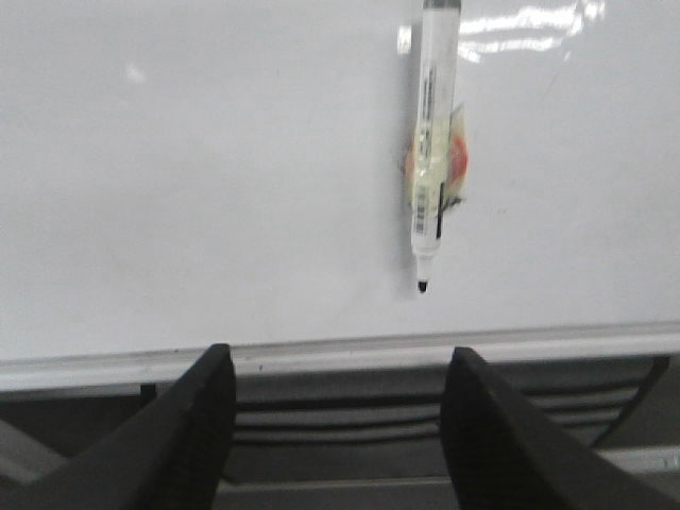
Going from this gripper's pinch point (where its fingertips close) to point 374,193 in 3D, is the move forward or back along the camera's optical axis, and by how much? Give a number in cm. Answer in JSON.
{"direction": "forward", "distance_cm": 15.0}

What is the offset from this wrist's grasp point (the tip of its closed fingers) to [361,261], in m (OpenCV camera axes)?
(0.012, -0.018, 0.162)

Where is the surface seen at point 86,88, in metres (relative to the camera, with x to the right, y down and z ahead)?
(-0.122, -0.070, 0.254)

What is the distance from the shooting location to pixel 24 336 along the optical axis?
0.30 metres

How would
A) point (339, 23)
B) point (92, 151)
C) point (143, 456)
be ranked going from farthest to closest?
point (92, 151) > point (339, 23) > point (143, 456)

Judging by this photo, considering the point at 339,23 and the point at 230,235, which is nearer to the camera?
the point at 339,23

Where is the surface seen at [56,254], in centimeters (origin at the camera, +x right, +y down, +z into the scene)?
(-15.1, 1.1, 28.1)

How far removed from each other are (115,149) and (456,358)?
8.53 inches

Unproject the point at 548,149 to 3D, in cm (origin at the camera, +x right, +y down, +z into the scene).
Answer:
(10.1, -4.1, 25.7)

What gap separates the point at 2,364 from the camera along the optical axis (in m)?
0.30

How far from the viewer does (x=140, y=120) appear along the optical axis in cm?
25.8

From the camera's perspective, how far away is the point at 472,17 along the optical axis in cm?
23.9

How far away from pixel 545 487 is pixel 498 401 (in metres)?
0.02

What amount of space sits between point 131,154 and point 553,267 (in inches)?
8.84

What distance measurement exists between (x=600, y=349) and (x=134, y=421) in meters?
0.28

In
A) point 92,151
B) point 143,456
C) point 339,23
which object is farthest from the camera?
point 92,151

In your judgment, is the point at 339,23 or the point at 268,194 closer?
the point at 339,23

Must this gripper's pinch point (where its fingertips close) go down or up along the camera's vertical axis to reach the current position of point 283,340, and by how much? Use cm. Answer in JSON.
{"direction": "down", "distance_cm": 2.7}

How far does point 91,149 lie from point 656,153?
27.7cm

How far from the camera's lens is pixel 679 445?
24.05 inches

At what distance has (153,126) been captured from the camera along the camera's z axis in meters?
0.26

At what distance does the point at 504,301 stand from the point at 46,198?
0.808ft

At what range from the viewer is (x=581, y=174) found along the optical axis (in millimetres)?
261

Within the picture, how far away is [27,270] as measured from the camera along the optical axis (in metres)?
0.28

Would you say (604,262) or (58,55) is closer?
(58,55)

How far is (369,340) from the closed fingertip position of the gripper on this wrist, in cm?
18.4

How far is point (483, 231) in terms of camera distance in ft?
0.89
